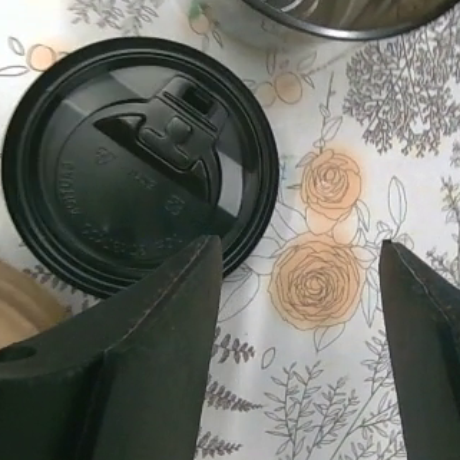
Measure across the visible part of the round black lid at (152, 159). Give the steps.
Physical size ≈ 9.1 cm
Edge pixels: (3, 187), (272, 138)
Apparent size = √((272 − 3)² + (187 − 138)²) = 273 px
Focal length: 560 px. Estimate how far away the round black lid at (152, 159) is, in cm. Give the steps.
Distance = focal length × physical size ÷ apparent size = 560 × 9.1 ÷ 273 = 18.7 cm
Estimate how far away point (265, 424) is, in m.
0.23
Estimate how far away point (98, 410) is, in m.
0.06
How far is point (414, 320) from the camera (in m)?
0.10
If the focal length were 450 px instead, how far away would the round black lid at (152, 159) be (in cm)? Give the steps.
Distance = focal length × physical size ÷ apparent size = 450 × 9.1 ÷ 273 = 15.0 cm
